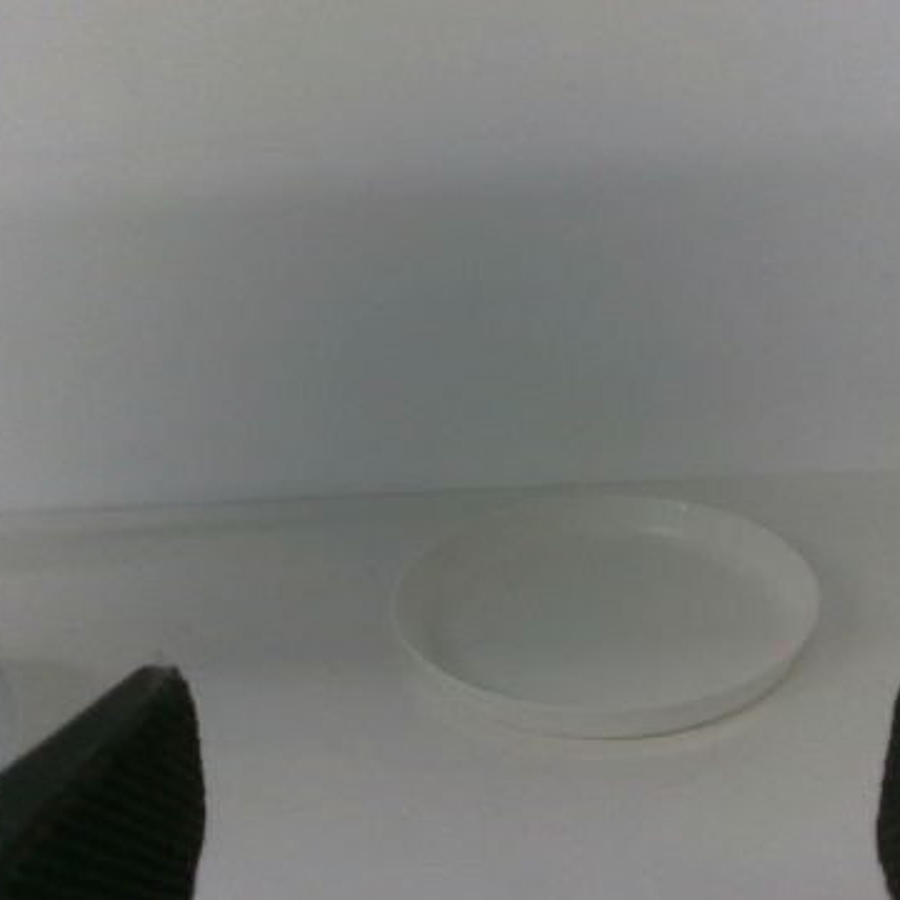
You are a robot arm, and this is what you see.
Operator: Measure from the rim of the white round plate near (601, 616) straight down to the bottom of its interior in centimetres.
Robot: around 1.5 cm
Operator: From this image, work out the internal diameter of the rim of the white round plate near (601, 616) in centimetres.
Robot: around 17.5 cm
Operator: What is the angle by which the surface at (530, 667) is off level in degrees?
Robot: around 1°
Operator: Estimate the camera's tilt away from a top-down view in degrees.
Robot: around 68°
